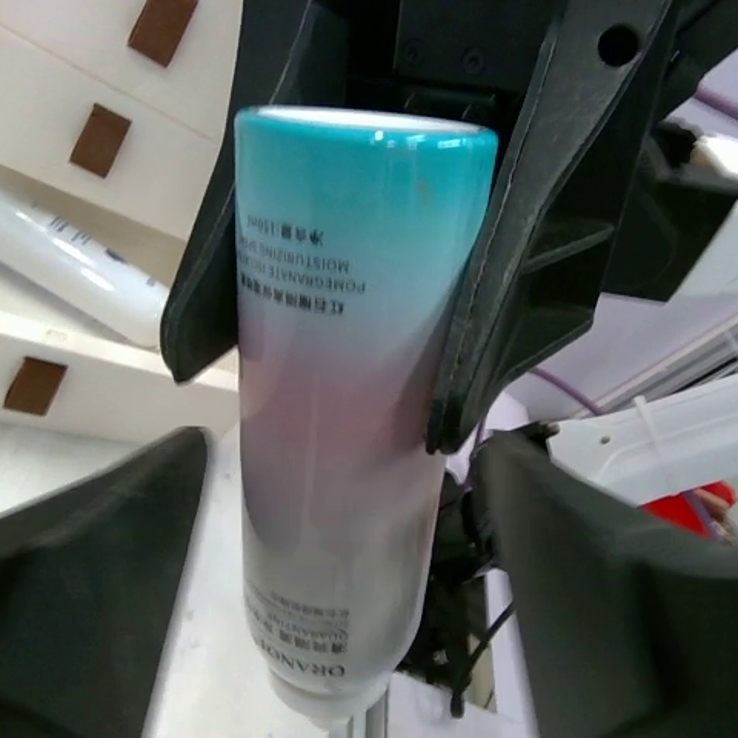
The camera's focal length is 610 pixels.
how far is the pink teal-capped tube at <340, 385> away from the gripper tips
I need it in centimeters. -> 5.4 centimetres
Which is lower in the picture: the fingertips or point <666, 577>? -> point <666, 577>
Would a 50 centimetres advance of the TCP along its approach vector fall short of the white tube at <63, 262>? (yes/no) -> no
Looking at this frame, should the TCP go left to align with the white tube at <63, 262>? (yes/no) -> yes
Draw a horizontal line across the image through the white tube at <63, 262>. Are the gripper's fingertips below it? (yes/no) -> yes
